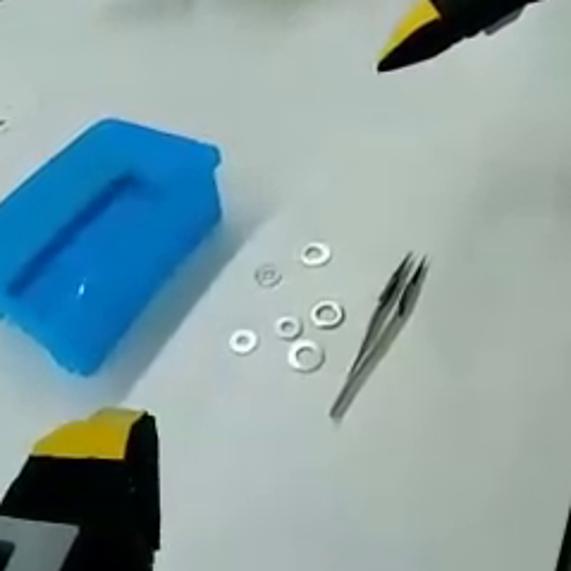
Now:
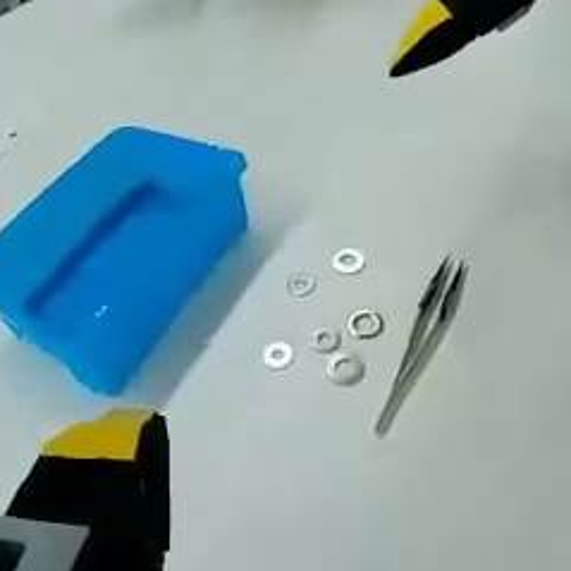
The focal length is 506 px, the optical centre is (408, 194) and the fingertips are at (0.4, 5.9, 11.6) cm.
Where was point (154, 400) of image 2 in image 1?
[127, 382]
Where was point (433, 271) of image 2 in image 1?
[395, 265]
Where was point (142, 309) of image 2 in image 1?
[117, 294]
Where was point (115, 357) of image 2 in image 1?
[91, 339]
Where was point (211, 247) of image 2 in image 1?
[185, 237]
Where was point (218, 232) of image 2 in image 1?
[192, 223]
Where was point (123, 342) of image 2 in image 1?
[98, 325]
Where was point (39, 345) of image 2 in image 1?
[20, 325]
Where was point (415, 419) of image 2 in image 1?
[374, 409]
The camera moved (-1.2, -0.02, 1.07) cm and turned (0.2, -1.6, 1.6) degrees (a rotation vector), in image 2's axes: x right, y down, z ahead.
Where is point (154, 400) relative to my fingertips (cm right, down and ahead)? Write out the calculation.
Match in image 1: (127, 382)
Lens distortion: too large to triangulate
Depth ≈ 22.4 cm
Right of the camera ≈ -13.3 cm
Down from the camera ≈ 10.7 cm
From the fingertips = (right, down, depth) − fingertips = (-13.3, 10.7, 22.4) − (0.4, 5.9, 11.6) = (-13.7, 4.8, 10.8) cm
Between the fingers? no
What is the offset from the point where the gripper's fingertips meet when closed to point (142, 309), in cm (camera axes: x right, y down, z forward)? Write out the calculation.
Match in image 1: (117, 294)
Lens distortion: too large to triangulate
Depth ≈ 23.3 cm
Right of the camera ≈ -13.9 cm
Down from the camera ≈ 6.0 cm
From the fingertips = (right, down, depth) − fingertips = (-13.9, 6.0, 23.3) − (0.4, 5.9, 11.6) = (-14.3, 0.1, 11.7) cm
Between the fingers? no
